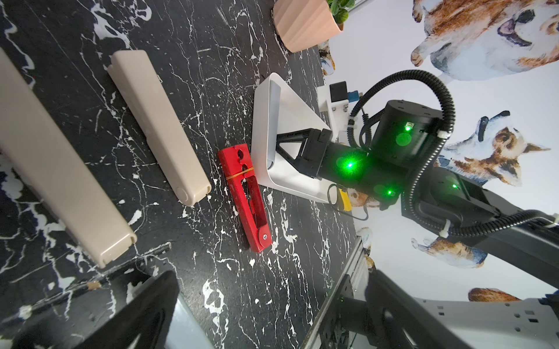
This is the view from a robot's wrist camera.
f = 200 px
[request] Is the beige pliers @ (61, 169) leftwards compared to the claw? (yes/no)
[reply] Yes.
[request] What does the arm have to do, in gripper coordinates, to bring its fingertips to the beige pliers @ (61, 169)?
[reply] Left 13.7 cm, up 3.2 cm and forward 5.0 cm.
